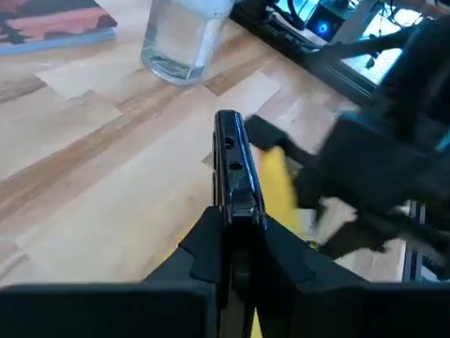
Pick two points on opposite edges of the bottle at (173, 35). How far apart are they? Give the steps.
Physical size ≈ 8.3 cm
Edges: (147, 29), (216, 45)
Size in the image = √((216 - 147)² + (45 - 29)²) = 71 px
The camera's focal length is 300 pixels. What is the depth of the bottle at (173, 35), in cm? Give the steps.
Depth = focal length · physical size / size in the image = 300 · 8.3 / 71 = 35.1 cm
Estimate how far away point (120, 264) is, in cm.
21.7
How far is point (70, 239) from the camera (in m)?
0.216
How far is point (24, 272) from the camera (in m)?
0.193
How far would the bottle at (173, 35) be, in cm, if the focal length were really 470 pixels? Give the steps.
Depth = focal length · physical size / size in the image = 470 · 8.3 / 71 = 54.9 cm
